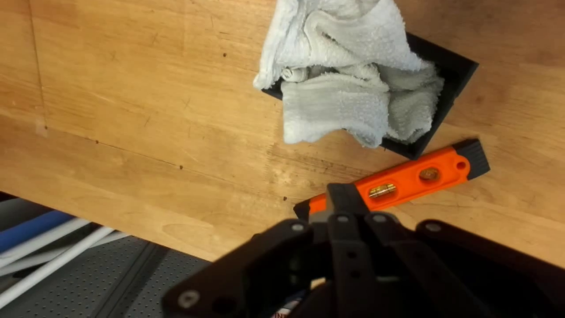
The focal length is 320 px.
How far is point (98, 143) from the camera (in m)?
0.477
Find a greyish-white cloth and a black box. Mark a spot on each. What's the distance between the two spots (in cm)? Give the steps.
Greyish-white cloth: pixel (362, 87), depth ≈ 24.5 cm
Black box: pixel (456, 66), depth ≈ 21.8 cm
Difference across the image ≈ 5.7 cm
Depth difference = 24.5 - 21.8 = 2.7 cm
Total distance = √(difference across the image² + depth difference²) = √(5.7² + 2.7²) = 6.3 cm
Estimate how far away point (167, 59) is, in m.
0.403
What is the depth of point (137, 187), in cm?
49.1
